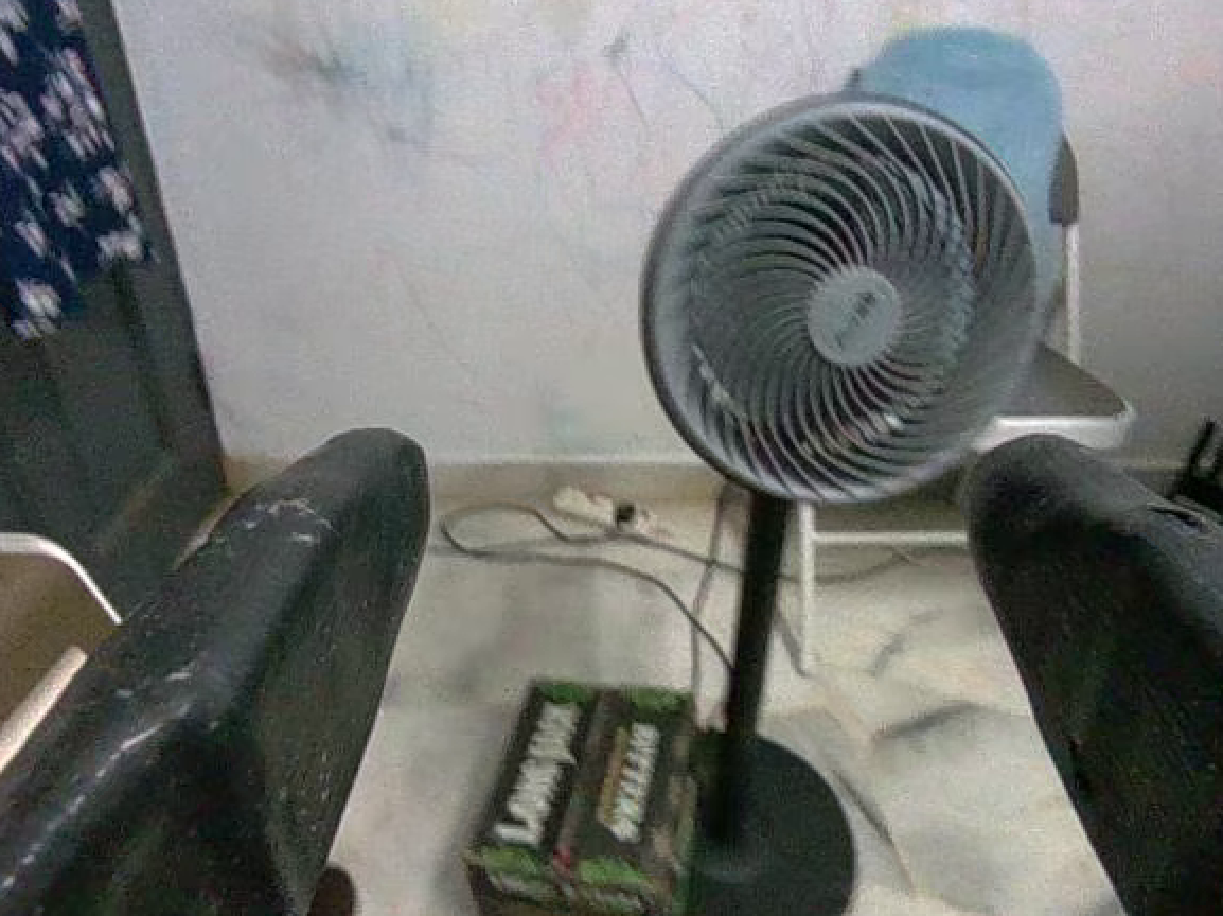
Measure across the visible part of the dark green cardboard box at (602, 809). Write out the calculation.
Real size ≈ 19.9 cm
Opposite edges: (488, 809), (694, 809)
Size in pixels = 694 − 488 = 206 px
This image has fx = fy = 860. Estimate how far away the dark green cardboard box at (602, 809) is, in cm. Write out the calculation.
Distance from the camera = focal length × real size ÷ size in pixels = 860 × 19.9 ÷ 206 = 83.1 cm
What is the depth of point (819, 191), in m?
0.520
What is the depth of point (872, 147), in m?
0.516
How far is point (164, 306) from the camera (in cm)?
118.7
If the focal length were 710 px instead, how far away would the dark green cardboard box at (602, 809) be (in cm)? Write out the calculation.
Distance from the camera = focal length × real size ÷ size in pixels = 710 × 19.9 ÷ 206 = 68.6 cm
